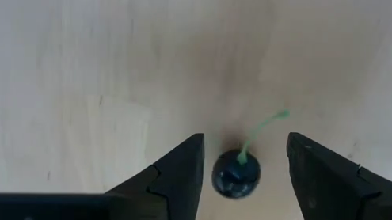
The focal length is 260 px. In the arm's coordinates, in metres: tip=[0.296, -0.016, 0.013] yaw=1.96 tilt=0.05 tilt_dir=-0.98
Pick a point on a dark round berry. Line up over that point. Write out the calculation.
Dark round berry: at (237, 175)
Going straight down, the gripper lands at: (238, 117)
Error right in the image ≈ 0.000 m
Error up in the image ≈ -0.024 m
Image right, in the arm's axes = (cos(yaw), sin(yaw)) = (cos(1.96), sin(1.96)) = (-0.379, 0.925)
Image up, in the arm's axes = (-sin(yaw), cos(yaw)) = (-0.925, -0.379)
Move = error right × image right + error up × image up = 0.000 × (-0.379, 0.925) + (-0.024) × (-0.925, -0.379) = (0.022, 0.009) m
Goal = tip + move = (0.296, -0.016) + (0.022, 0.009) = (0.318, -0.007) m
Length of the move = √(0.022² + 0.009²) = 0.024 m
Lined up to begin with (within 0.02 m)? 0.024 ≥ 0.02, so no
